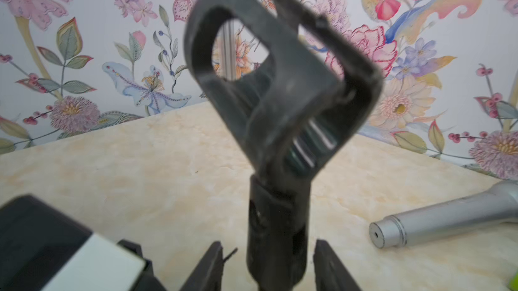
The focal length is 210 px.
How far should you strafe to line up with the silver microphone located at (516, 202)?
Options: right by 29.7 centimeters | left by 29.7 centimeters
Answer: right by 29.7 centimeters
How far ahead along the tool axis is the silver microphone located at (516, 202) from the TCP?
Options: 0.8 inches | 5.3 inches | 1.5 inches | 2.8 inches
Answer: 5.3 inches
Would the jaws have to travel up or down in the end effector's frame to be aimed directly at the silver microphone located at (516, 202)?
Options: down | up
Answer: down
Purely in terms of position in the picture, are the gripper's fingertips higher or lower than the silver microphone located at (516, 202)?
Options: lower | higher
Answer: lower
